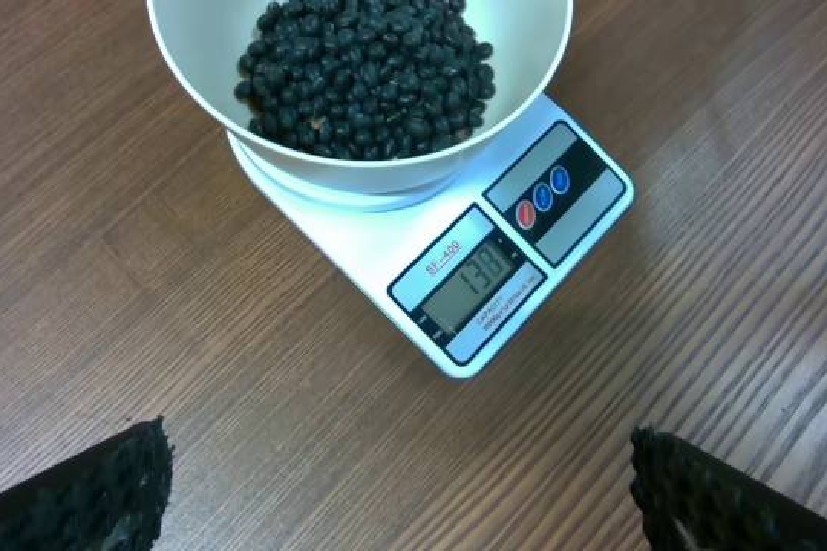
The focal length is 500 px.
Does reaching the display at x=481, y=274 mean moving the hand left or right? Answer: It's right for the display at x=481, y=274.
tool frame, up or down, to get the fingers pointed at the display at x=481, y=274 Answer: Shift down.
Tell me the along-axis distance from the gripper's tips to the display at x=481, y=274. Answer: Roughly 16.2 centimeters.
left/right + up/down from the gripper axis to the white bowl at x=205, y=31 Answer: It's 9.3 centimeters left and 7.4 centimeters up.
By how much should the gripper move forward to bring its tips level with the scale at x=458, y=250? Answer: Around 16.8 centimeters to go.
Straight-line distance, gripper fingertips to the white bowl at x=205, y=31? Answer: My estimate: 21.2 centimeters.
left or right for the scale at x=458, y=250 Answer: Looks like right.
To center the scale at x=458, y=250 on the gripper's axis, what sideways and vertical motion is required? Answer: Shift 2.4 centimeters right and 2.9 centimeters down.
